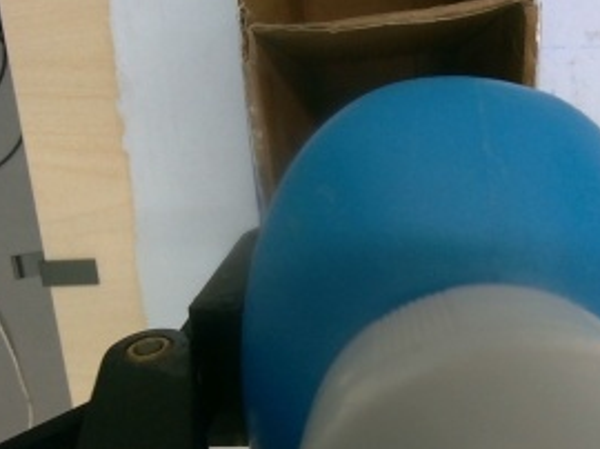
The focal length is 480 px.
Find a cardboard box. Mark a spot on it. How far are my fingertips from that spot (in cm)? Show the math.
Where the fingertips would meet: at (412, 257), depth ≈ 11.4 cm
Cardboard box: at (358, 23), depth ≈ 16.8 cm
Forward = object depth - fingertip depth = 16.8 - 11.4 = 5.4 cm
Right of the fingertips ≈ -1.4 cm
Down from the fingertips ≈ -7.8 cm
Distance = √(forward² + right² + down²) = √(5.4² + (-1.4)² + (-7.8)²) = 9.6 cm
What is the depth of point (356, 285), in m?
0.08
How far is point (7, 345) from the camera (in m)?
1.08
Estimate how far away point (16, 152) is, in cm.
99.0
